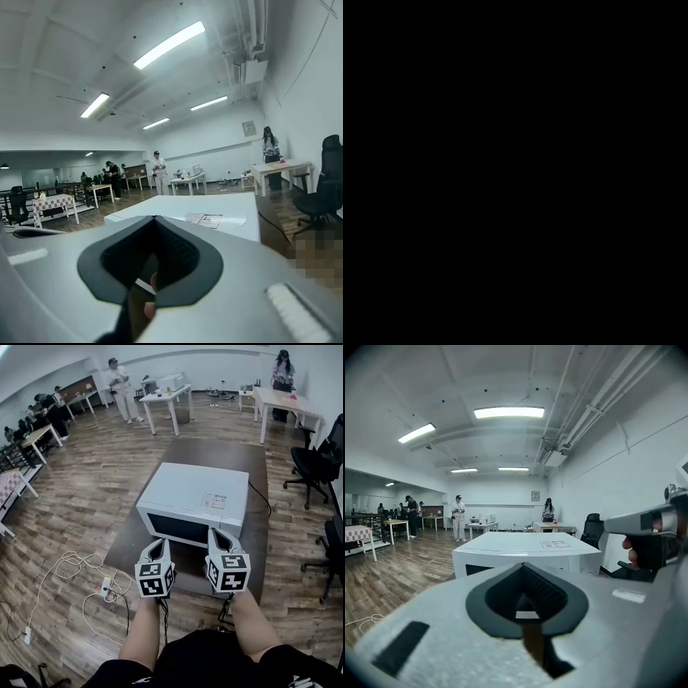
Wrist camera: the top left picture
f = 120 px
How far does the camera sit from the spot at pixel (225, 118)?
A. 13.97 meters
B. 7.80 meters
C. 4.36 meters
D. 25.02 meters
C
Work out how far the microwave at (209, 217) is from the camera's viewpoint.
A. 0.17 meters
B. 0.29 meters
B
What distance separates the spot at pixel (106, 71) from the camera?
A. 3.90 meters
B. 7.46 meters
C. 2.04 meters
C
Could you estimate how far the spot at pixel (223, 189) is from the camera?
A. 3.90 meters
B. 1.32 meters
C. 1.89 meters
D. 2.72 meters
A
